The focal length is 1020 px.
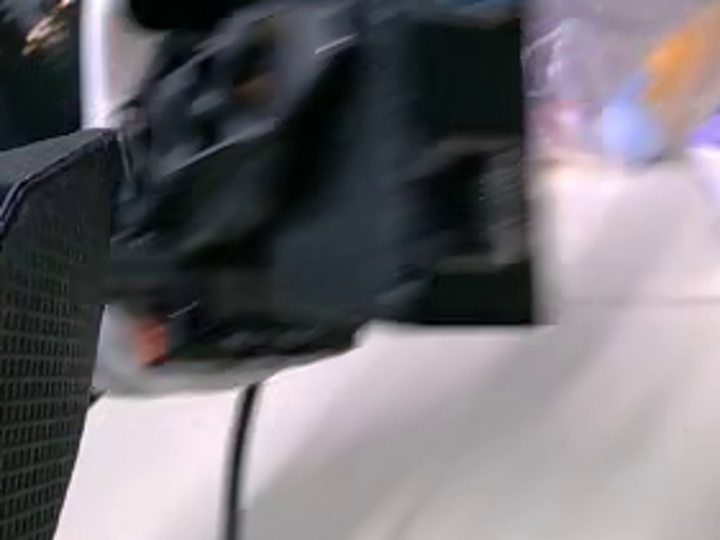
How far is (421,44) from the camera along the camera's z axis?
108 mm

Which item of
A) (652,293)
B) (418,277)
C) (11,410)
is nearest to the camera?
(11,410)

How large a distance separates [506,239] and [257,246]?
43mm

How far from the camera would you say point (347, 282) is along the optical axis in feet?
0.40

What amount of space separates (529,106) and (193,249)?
0.203ft

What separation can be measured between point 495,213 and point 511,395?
0.30 meters

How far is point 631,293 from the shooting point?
414 millimetres

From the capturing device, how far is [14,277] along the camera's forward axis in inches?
2.93

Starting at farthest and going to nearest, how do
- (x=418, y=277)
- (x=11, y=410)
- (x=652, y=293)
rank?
(x=652, y=293)
(x=418, y=277)
(x=11, y=410)

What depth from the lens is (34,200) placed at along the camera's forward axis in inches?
3.12

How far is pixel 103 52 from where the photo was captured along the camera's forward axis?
0.656 ft

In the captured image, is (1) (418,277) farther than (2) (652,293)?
No

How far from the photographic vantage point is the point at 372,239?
0.12m

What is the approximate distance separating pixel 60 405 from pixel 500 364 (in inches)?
13.96

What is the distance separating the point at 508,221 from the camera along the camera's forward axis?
112 mm

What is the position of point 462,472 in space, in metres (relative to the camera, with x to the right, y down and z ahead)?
(0.038, 0.073, 0.385)

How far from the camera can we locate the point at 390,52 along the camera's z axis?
0.11 meters

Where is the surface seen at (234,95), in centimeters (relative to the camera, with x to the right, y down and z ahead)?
(-1.7, -2.3, 13.3)

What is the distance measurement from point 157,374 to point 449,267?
0.08 m

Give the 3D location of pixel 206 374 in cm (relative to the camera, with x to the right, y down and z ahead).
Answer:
(-2.6, 1.7, 17.5)

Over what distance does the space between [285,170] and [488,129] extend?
3.0cm
